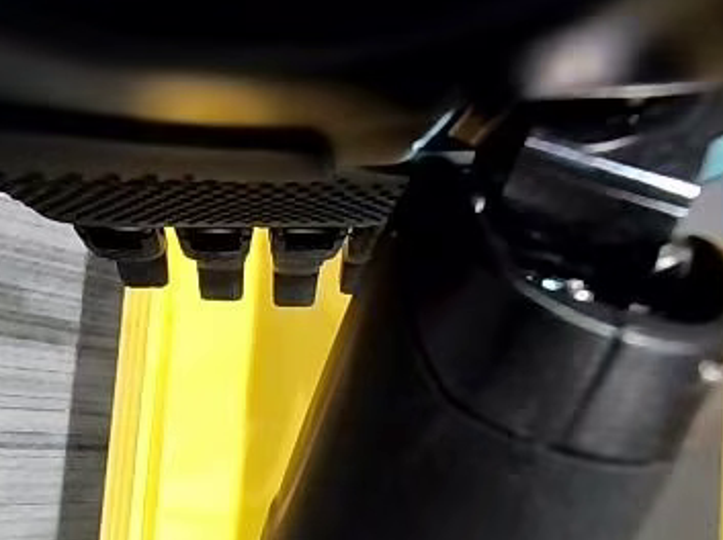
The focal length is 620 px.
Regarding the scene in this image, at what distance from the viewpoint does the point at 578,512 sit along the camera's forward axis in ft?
0.211

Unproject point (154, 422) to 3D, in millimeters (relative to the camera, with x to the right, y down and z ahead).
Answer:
(-152, 113, 438)

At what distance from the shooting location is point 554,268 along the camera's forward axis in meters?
0.062

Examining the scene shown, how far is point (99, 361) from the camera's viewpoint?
60.9 centimetres

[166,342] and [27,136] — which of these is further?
[166,342]

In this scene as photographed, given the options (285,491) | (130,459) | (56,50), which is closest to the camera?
(56,50)

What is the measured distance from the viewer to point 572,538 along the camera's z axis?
0.065 m

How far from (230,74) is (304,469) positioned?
1.89 inches

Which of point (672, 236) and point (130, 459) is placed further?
point (130, 459)

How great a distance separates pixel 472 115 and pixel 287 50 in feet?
0.060

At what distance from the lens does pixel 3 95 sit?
0.176 feet

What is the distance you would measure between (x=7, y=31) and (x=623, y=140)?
0.054 metres

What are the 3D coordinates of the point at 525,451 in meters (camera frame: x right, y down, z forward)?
(0.016, 0.018, 0.062)

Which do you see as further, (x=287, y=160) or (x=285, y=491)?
(x=285, y=491)

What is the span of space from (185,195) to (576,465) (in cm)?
5.7

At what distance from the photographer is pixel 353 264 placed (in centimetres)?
15.7

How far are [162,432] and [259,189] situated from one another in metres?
0.402

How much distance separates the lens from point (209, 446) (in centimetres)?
46.4

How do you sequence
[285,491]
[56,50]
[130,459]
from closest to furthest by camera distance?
[56,50], [285,491], [130,459]

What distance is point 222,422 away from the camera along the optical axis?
475 mm

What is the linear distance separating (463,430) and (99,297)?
2.033 feet

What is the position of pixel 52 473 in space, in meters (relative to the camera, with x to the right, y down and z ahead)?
(-0.301, 0.199, 0.561)

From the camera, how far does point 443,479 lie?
2.54 inches
